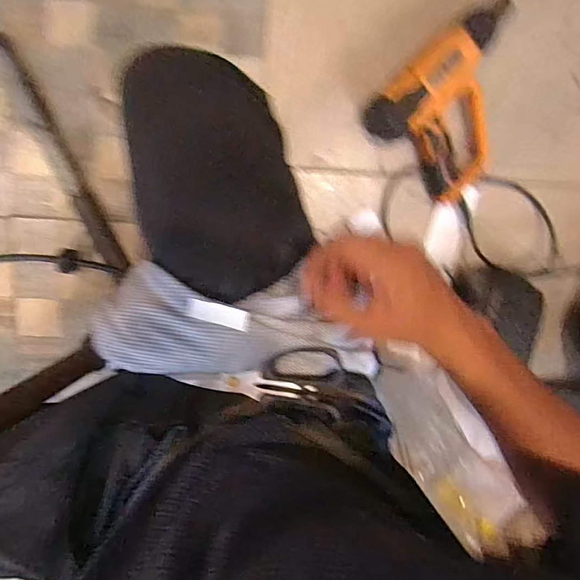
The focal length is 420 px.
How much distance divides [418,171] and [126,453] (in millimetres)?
573

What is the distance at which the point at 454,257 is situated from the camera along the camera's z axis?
28.01 inches

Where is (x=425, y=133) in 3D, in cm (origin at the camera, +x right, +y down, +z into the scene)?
(20.5, -23.7, 64.9)

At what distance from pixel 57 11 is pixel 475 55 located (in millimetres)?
603

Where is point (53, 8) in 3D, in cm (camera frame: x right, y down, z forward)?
(-34.3, -40.8, 61.0)

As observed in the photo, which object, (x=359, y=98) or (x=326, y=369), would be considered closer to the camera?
(x=326, y=369)

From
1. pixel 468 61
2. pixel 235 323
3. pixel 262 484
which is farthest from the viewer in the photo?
pixel 468 61

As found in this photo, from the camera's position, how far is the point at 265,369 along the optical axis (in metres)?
0.41

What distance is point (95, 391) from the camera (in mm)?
448

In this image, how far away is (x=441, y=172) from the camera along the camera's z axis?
663mm

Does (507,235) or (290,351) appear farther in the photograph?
(507,235)

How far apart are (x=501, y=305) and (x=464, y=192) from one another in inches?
7.44

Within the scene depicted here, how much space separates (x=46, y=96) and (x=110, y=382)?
1.553 feet

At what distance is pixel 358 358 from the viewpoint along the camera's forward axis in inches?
17.67

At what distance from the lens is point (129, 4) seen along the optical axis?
615 millimetres

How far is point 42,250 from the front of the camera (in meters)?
0.67

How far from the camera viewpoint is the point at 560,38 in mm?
655

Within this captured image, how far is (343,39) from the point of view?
2.211 ft

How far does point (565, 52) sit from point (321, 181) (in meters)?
0.41

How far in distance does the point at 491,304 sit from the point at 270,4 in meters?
0.56

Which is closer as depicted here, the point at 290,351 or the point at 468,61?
the point at 290,351

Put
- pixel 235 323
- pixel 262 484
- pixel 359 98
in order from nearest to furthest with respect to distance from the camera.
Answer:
pixel 262 484, pixel 235 323, pixel 359 98

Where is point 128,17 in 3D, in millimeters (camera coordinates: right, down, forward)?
(-238, -400, 619)
